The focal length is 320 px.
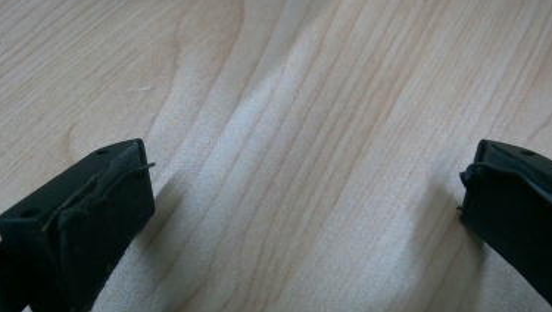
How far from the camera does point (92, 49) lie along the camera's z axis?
4.71 inches

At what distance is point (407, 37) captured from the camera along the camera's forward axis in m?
0.12

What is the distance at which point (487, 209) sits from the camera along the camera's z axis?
0.08 m

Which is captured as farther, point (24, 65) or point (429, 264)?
point (24, 65)

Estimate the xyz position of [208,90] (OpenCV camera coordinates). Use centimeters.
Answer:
(-2.3, -2.3, 11.2)

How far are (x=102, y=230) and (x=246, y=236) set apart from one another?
0.128 ft

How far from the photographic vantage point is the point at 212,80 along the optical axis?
0.11m

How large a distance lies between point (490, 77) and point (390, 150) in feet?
0.16

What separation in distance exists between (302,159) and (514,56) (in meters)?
0.09

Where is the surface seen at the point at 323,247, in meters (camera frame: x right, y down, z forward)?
(0.014, 0.026, 0.091)

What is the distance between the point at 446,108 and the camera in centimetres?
10.7

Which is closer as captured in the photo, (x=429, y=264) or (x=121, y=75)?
(x=429, y=264)

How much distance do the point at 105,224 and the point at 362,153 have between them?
74 mm

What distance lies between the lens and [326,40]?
11.9 cm

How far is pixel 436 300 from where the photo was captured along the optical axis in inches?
3.33

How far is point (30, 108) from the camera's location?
4.33 inches

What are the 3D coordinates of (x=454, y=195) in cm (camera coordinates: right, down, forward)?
(5.5, 1.2, 9.6)

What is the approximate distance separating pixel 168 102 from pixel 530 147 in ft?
0.40

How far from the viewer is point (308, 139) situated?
10.4 centimetres

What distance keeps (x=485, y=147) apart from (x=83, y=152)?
11.6cm

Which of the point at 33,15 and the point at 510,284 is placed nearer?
the point at 510,284
